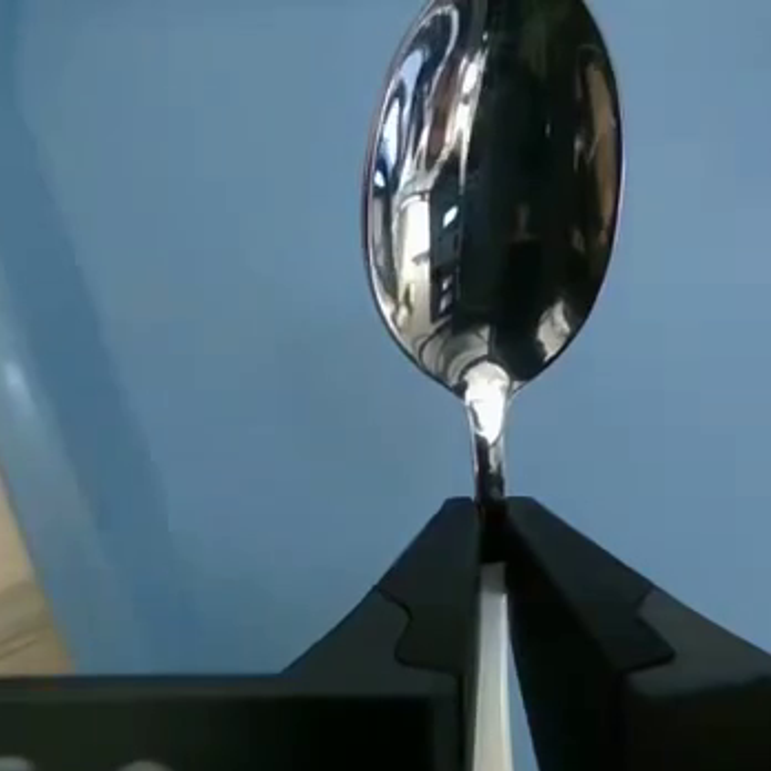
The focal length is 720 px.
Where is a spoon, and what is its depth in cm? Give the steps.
Pixel: (492, 178)
Opposite edges: (366, 259), (608, 259)
Apparent size = 608 − 366 = 242 px
Actual size ≈ 3.4 cm
Distance = focal length × actual size / apparent size = 720 × 3.4 / 242 = 10.1 cm
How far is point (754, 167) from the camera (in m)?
0.221
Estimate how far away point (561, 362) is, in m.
0.174
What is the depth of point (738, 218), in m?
0.214
